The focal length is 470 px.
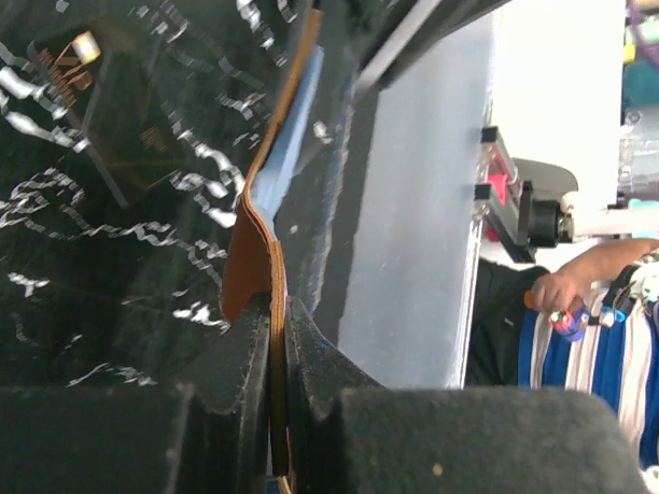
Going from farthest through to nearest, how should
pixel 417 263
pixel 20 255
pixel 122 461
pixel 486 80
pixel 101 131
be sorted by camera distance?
1. pixel 486 80
2. pixel 417 263
3. pixel 101 131
4. pixel 20 255
5. pixel 122 461

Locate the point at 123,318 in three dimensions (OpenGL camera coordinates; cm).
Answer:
(-10.8, -3.7, -23.4)

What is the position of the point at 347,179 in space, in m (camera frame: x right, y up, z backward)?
(0.015, 0.063, -0.435)

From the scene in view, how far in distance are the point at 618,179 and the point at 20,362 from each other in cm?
257.3

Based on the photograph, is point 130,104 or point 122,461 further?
point 130,104

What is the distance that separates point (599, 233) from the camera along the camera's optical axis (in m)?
1.00

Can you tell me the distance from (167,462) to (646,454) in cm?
102.6

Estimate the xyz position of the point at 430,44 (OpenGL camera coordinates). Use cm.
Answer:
(2.9, 5.9, -13.8)

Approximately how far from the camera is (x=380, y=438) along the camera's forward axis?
32mm

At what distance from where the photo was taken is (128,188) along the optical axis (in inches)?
9.20

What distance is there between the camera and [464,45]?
0.74 meters

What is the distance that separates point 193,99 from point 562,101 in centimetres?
239.5

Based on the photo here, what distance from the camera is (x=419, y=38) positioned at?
0.14 m

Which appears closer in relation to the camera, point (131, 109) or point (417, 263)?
point (131, 109)

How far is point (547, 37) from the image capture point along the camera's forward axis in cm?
232.0

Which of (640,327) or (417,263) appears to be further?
(640,327)

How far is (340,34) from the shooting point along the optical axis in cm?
42.0

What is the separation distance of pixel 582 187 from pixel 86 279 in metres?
2.37

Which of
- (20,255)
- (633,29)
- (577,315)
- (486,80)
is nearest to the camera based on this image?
(20,255)

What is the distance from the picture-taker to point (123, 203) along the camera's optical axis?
0.23 meters

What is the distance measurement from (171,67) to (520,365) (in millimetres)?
950

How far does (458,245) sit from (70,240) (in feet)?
2.07

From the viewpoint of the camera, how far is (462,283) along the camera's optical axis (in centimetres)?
77.3
